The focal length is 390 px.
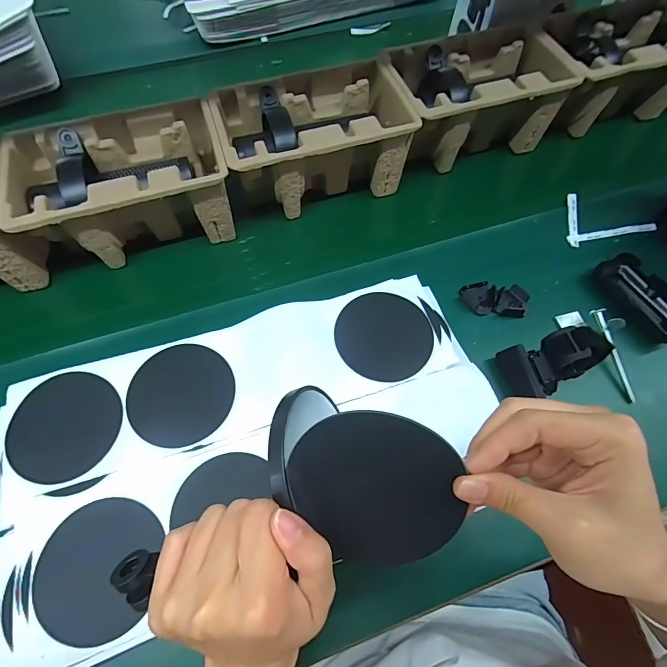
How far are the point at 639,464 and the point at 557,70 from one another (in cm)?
55.9

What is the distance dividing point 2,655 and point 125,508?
11.9cm

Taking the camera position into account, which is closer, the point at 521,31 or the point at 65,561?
the point at 65,561

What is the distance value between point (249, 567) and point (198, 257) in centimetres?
43.3

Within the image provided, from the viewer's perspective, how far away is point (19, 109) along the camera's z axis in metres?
0.647

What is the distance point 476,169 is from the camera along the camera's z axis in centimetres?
59.4

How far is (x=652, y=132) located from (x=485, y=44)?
1.110 ft

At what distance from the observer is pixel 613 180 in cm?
68.2

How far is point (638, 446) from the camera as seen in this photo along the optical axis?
179mm

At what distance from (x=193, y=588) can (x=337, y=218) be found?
478 millimetres

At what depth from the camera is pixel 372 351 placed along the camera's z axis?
381 millimetres

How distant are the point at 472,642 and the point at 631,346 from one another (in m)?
0.340

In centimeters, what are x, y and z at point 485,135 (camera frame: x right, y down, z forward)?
(21.4, -27.8, 55.2)

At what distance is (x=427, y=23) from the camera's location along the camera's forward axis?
726mm

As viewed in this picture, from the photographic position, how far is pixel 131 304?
1.826 ft

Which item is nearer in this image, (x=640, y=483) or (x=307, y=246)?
(x=640, y=483)

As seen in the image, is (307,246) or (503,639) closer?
(503,639)

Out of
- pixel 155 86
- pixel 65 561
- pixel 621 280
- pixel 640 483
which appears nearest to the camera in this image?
pixel 640 483

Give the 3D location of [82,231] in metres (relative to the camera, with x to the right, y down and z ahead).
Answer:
(-0.266, -0.108, 0.417)

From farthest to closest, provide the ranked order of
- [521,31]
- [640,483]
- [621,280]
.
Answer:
[521,31]
[621,280]
[640,483]

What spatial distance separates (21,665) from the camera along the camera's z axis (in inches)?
10.85

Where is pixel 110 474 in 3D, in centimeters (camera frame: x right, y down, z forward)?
(-18.4, 11.7, 32.6)

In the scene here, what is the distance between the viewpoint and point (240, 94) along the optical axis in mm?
480
